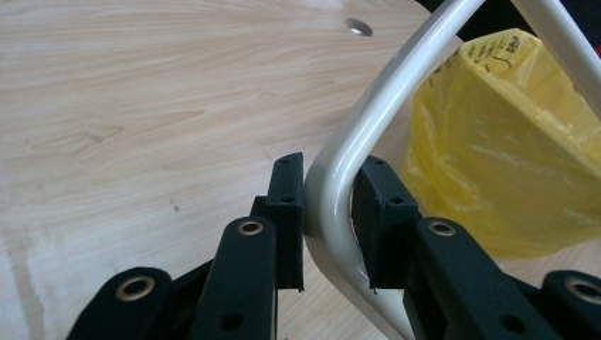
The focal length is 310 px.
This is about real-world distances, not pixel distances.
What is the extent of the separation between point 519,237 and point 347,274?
19.2 centimetres

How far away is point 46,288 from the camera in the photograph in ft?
0.599

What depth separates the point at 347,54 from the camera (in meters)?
0.445

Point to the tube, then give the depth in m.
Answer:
(333, 204), 0.090 m

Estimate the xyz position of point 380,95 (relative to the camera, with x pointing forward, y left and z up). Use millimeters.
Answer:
(99, -26, 24)

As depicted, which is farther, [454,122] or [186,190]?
[186,190]

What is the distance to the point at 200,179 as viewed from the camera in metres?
0.256

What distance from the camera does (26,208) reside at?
203 millimetres

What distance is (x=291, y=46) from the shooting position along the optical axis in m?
0.411

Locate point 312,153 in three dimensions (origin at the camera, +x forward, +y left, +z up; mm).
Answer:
(312, -12, 17)

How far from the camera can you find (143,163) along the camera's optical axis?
248mm

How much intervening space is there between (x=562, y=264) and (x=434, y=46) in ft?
1.193

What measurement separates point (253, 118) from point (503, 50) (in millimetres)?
248

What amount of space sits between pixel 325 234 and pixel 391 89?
0.167ft

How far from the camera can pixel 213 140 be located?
11.12 inches

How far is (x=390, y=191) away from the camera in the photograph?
0.081 metres

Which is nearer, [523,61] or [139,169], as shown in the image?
[139,169]

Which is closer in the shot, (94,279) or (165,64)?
(94,279)
